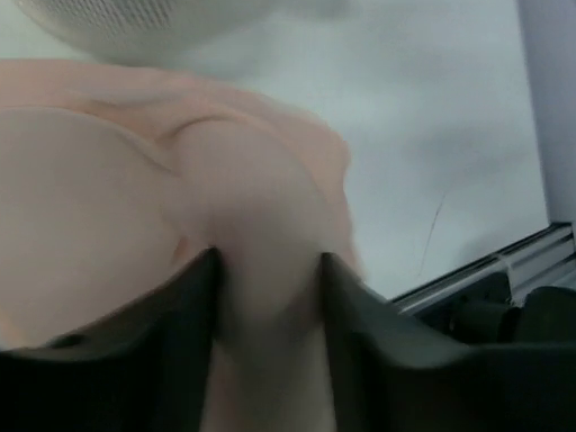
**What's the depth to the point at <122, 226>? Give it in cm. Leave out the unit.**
27.6

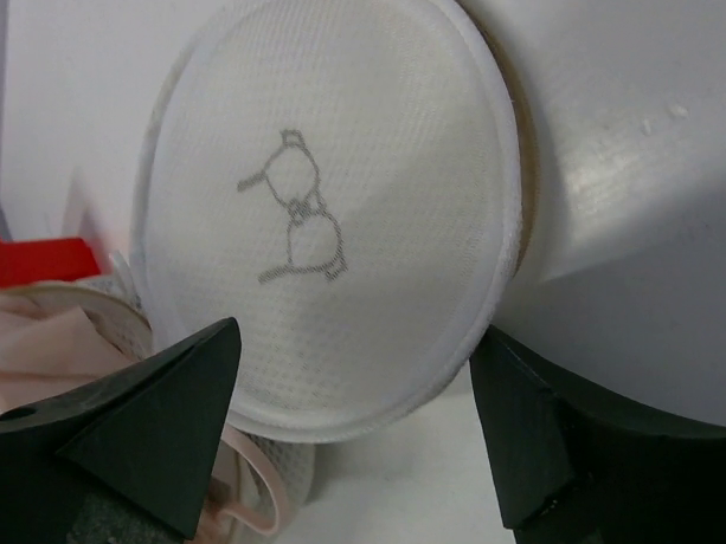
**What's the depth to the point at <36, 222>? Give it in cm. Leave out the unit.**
56.8

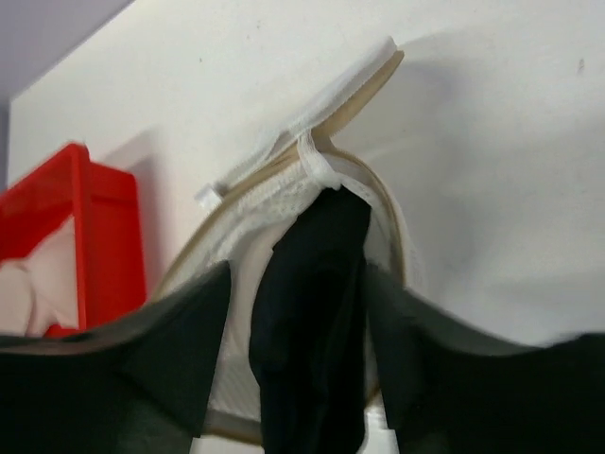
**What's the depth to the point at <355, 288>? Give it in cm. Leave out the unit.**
16.4

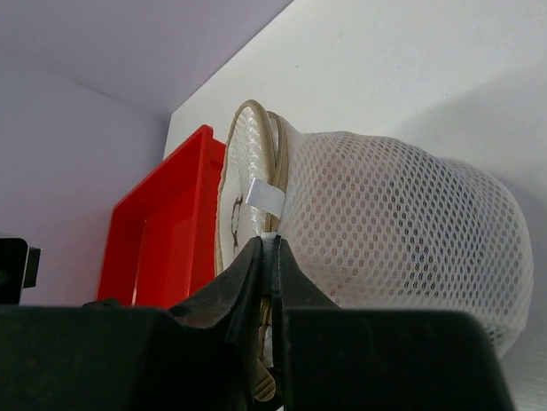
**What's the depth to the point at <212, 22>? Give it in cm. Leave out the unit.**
63.2

